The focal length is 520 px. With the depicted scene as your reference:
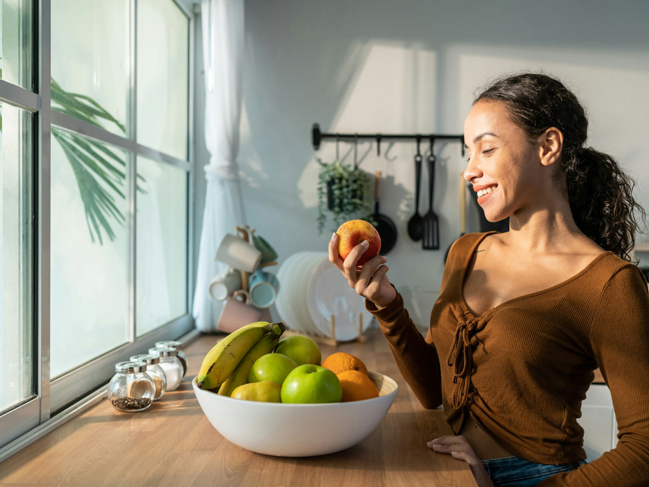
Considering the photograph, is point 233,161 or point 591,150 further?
point 233,161

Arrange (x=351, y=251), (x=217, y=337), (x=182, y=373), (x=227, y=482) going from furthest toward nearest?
(x=217, y=337)
(x=182, y=373)
(x=351, y=251)
(x=227, y=482)

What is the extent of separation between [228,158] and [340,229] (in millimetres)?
1261

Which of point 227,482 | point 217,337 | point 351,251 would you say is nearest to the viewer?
point 227,482

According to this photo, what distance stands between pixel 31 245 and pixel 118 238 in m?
0.50

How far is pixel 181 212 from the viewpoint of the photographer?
7.10 ft

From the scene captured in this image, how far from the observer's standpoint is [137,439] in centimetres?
93

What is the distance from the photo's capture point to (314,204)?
2280 millimetres

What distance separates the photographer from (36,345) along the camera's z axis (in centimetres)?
103

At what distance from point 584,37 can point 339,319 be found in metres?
1.58

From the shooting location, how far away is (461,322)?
3.05 feet

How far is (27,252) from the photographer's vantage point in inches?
40.2

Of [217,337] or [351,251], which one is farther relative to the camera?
[217,337]

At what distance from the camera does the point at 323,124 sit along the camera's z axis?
2.28 m

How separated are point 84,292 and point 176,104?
1015 mm

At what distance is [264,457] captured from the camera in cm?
81

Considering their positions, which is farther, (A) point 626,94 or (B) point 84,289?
(A) point 626,94

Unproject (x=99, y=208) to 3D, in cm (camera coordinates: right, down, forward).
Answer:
(-60, -9, 141)

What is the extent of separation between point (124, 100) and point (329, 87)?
96cm

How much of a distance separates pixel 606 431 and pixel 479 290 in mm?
1052

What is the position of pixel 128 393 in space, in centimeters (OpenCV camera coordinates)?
(-39, 30, 106)

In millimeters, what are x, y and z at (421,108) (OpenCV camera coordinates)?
(418, -584, 2252)

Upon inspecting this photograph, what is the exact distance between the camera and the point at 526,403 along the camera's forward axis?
86cm
